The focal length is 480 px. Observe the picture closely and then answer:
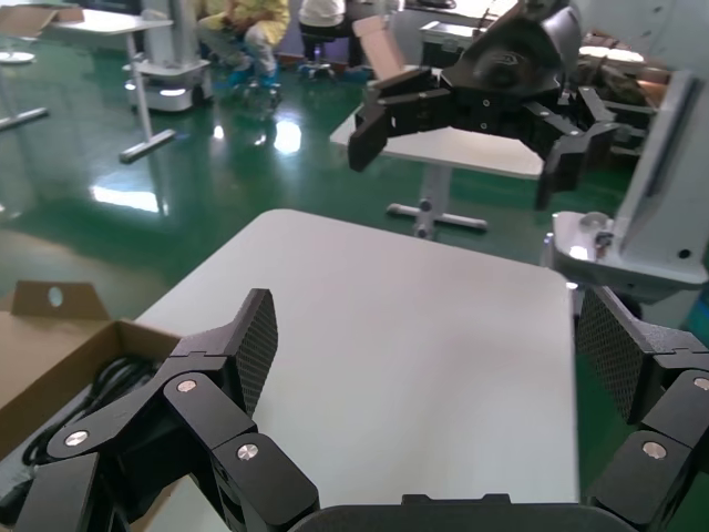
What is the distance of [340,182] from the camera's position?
2.926 meters

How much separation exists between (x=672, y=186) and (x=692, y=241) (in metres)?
0.233

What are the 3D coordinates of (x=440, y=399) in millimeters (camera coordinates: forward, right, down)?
(597, 109, 168)

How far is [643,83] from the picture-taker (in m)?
3.307

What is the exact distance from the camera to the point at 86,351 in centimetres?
58.4

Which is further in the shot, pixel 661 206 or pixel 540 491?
pixel 661 206

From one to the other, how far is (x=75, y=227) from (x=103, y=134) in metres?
1.274

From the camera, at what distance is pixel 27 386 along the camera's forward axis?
0.526m

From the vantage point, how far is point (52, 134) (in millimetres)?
3312

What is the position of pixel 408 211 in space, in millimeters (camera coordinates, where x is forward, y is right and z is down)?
(2635, 299, -300)

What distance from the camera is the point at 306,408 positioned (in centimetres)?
58.2

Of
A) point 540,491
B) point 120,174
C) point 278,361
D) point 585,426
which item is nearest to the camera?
point 540,491

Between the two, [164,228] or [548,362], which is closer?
[548,362]

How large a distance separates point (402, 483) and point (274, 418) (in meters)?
0.167

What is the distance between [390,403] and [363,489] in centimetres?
11.9

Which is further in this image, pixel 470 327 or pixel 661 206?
pixel 661 206

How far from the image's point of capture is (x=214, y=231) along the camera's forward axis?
7.875 ft

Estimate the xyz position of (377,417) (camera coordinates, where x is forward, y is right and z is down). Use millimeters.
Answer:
(574, 28, 181)

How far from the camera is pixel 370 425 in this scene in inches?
22.17

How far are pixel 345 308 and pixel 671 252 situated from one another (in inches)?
60.01

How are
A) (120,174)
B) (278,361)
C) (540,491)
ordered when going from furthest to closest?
1. (120,174)
2. (278,361)
3. (540,491)

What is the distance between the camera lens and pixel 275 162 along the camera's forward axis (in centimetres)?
313.1

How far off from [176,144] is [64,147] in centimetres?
64.6
